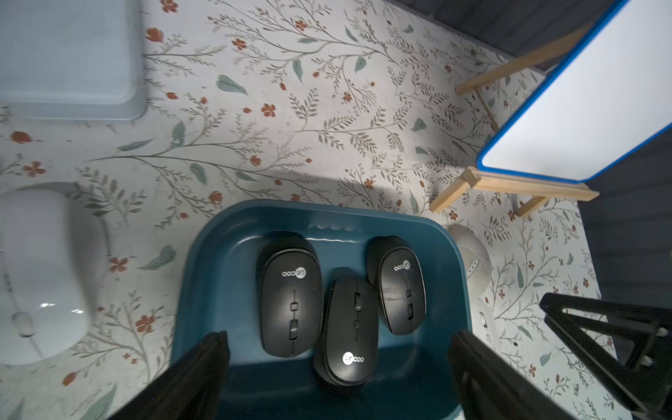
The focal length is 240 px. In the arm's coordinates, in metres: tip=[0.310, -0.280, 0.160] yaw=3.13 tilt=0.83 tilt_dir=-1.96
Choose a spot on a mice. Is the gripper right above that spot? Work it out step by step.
Mice: pixel (291, 302)
Spot straight below the gripper: (283, 311)
Offset right in the image ≈ 0.006 m
Offset up in the image ≈ 0.007 m
Image right, in the arm's axes = (cos(yaw), sin(yaw)) = (cos(3.13), sin(3.13)) = (-1.000, 0.012)
Image up, in the arm's axes = (-sin(yaw), cos(yaw)) = (-0.012, -1.000)
Move = offset right × image right + offset up × image up = 0.006 × (-1.000, 0.012) + 0.007 × (-0.012, -1.000) = (-0.006, -0.007) m
Target = tip + move = (0.310, -0.280) + (-0.006, -0.007) = (0.304, -0.287) m
Distance to move = √((-0.006)² + (-0.007)²) = 0.009 m
Lined up (within 0.02 m)? 0.009 < 0.02, so yes
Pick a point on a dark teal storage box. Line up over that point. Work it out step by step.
Dark teal storage box: pixel (203, 254)
Spot straight below the gripper: (283, 311)
Offset right in the image ≈ -0.063 m
Offset up in the image ≈ 0.040 m
Image right, in the arm's axes = (cos(yaw), sin(yaw)) = (cos(3.13), sin(3.13)) = (-1.000, 0.012)
Image up, in the arm's axes = (-sin(yaw), cos(yaw)) = (-0.012, -1.000)
Move = offset right × image right + offset up × image up = -0.063 × (-1.000, 0.012) + 0.040 × (-0.012, -1.000) = (0.063, -0.041) m
Target = tip + move = (0.310, -0.280) + (0.063, -0.041) = (0.373, -0.321) m
Distance to move = √(0.063² + (-0.041)²) = 0.075 m
Lined up before the move (within 0.02 m)? 0.075 ≥ 0.02, so no
